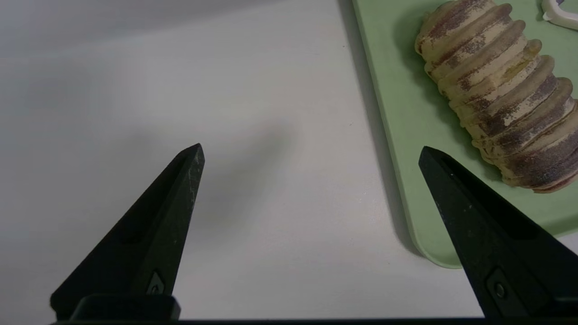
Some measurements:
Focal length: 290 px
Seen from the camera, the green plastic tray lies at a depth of 0.219 meters.
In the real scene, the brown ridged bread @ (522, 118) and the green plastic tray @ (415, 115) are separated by 0.065 meters, point to point.
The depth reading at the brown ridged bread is 0.188 meters.
